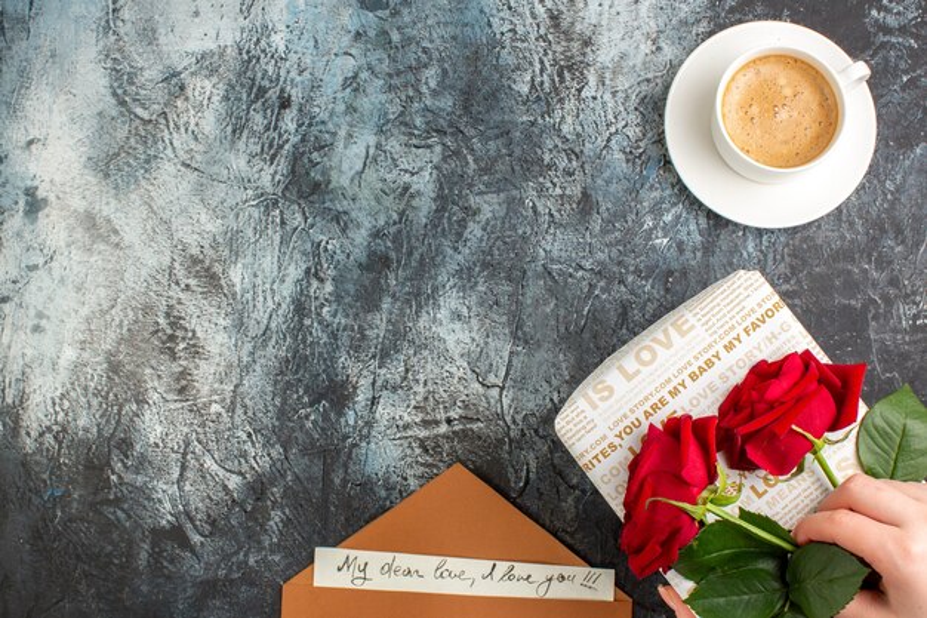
Roughly how long would you say the handwritten love letter is, in cm? Roughly is fine. Answer in JSON.
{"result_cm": 20}
How wide is the white coffee cup, so I know how far to open the claw, in cm? Roughly is fine. Answer in JSON.
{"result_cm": 8}
Tell me how wide the white saucer is. Measure in cm. Roughly is fine. Answer in JSON.
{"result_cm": 14}
If you measured from the camera, would the red rose at (667, 479) or the white saucer be closer? Answer in JSON.
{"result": "red rose"}
how far the white saucer at (729, 181) from the handwritten love letter at (459, 577)
Measure in cm. Roughly is fine. Answer in JSON.
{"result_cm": 32}
